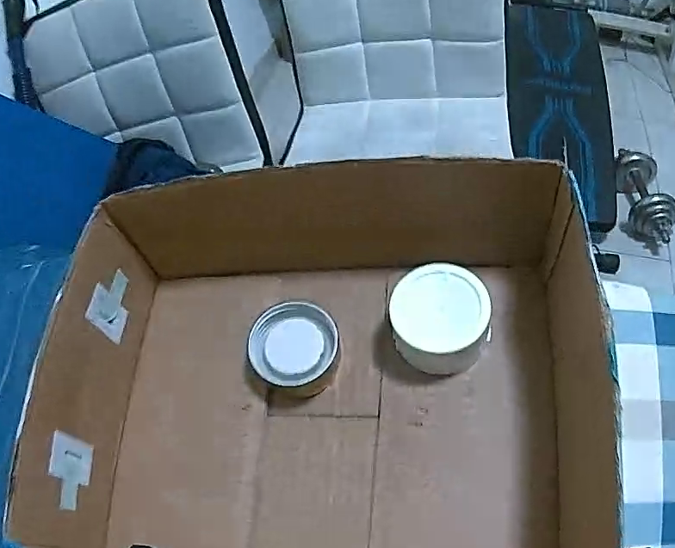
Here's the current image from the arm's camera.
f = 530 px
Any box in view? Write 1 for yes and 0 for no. 1
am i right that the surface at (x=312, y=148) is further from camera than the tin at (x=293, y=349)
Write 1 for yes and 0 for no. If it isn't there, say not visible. 1
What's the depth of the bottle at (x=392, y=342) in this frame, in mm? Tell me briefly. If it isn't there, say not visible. not visible
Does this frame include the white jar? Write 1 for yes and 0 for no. 1
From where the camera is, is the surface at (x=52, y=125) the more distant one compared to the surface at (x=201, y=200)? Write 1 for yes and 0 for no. 1
